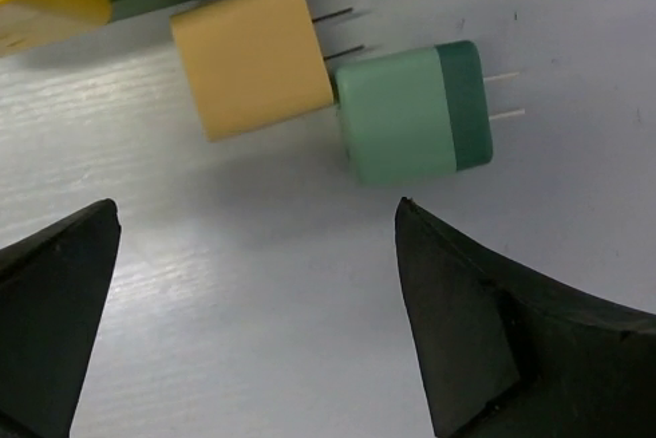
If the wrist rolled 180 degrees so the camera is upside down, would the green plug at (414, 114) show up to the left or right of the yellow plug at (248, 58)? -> left
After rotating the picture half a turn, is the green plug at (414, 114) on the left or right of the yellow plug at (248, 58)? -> left
